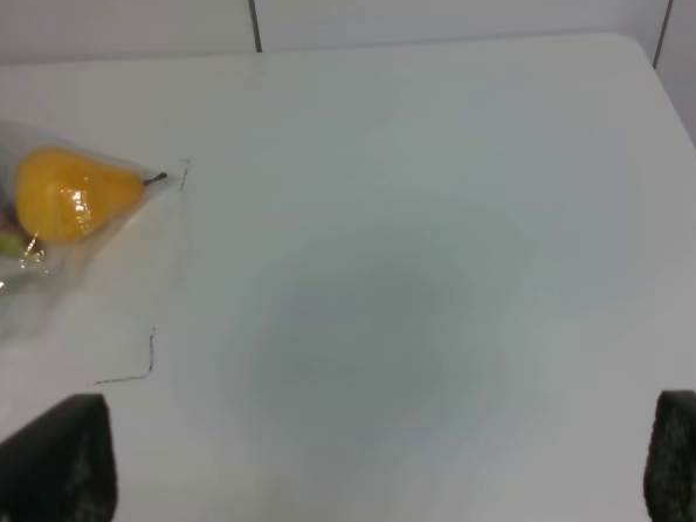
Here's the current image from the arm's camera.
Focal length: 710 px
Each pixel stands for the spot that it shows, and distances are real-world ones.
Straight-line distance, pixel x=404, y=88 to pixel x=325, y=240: 19.2 centimetres.
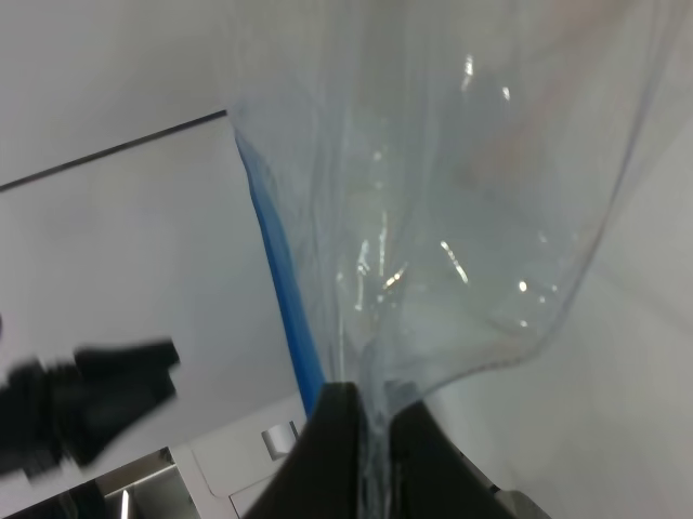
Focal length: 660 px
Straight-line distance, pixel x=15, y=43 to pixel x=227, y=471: 105.0 centimetres.
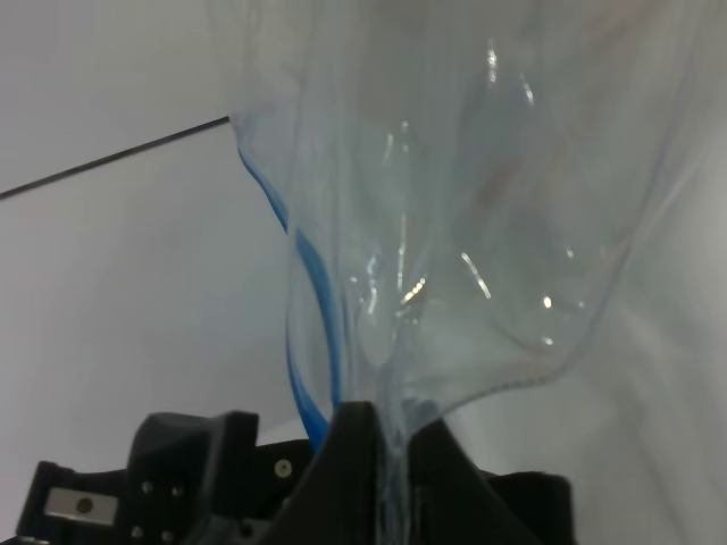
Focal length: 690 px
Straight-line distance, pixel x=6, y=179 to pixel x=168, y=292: 15.3 centimetres.
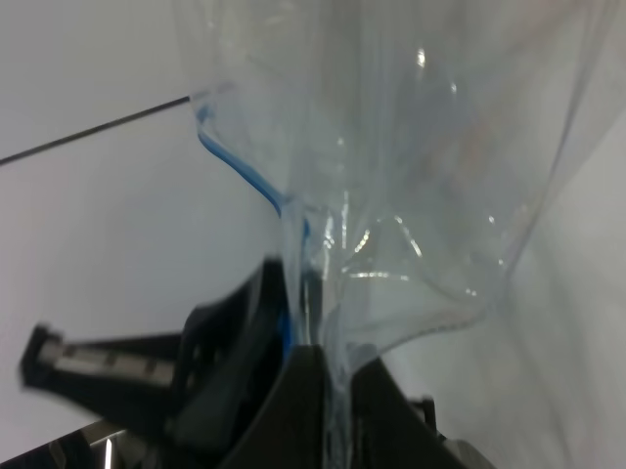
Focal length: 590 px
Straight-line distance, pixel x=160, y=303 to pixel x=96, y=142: 18.3 centimetres.
